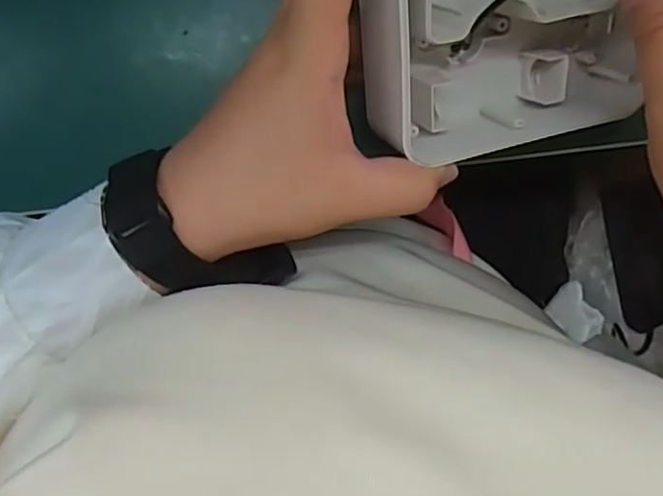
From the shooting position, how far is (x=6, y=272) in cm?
25.7

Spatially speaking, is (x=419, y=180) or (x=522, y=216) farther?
(x=522, y=216)

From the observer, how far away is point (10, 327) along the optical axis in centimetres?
25.1

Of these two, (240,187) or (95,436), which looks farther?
(240,187)

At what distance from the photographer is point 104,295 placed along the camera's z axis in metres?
0.254

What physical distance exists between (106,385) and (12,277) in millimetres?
88

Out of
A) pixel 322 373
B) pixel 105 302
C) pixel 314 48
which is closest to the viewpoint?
pixel 322 373

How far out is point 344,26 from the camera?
9.18 inches

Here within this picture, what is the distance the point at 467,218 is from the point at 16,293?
0.369 meters

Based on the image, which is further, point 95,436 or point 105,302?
point 105,302

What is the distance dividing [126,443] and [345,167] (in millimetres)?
126

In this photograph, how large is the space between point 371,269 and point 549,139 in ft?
0.355

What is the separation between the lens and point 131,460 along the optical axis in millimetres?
177

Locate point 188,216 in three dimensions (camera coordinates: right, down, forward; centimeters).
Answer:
(-5.5, -1.2, 24.2)

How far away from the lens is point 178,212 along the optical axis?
0.802 ft

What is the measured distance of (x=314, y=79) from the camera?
233mm

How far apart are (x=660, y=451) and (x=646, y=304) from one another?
4.20 inches

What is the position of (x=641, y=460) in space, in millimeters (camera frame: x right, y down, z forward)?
(99, 68, 204)

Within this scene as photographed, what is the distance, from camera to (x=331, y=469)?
18.3 centimetres

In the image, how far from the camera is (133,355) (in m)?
0.215

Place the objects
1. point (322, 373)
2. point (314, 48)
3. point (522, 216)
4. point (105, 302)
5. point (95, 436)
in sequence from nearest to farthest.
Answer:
point (95, 436) → point (322, 373) → point (314, 48) → point (105, 302) → point (522, 216)

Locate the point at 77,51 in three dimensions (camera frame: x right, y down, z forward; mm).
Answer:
(-130, -101, 321)

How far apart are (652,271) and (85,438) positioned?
0.807 ft
